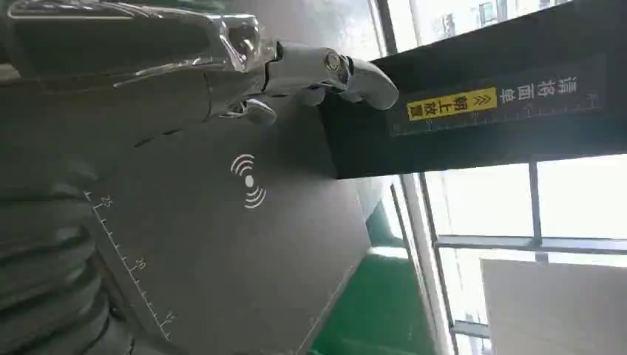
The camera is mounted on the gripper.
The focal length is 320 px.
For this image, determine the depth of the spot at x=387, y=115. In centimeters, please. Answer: Roughly 41.1 centimeters.
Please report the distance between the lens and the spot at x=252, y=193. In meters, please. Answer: Roughly 0.328 meters.
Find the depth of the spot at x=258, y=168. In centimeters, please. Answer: Roughly 33.9 centimeters.
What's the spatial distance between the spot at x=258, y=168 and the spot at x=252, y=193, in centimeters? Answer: Roughly 2.8 centimeters.
